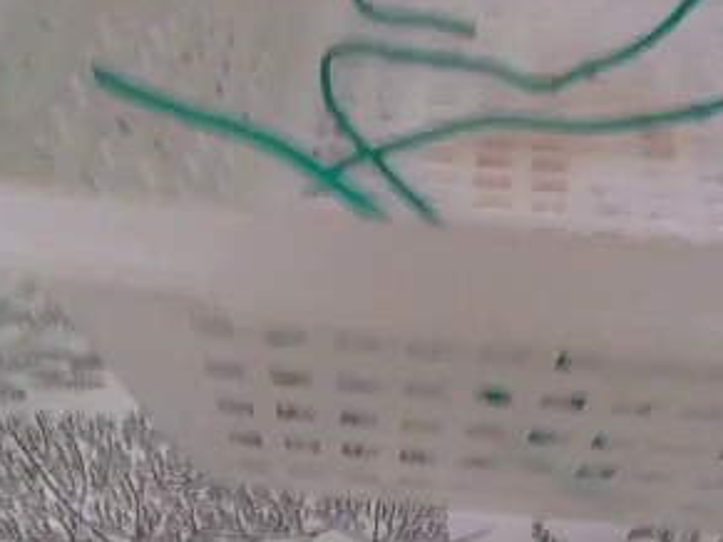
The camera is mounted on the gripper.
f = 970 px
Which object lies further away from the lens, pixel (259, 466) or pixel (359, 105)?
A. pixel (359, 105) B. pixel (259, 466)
A
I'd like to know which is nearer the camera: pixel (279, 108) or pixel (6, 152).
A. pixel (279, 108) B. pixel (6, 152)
B
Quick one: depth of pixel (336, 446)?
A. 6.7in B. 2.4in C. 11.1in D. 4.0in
A
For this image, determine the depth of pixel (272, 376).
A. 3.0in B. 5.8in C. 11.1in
B
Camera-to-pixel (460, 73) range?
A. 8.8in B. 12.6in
B
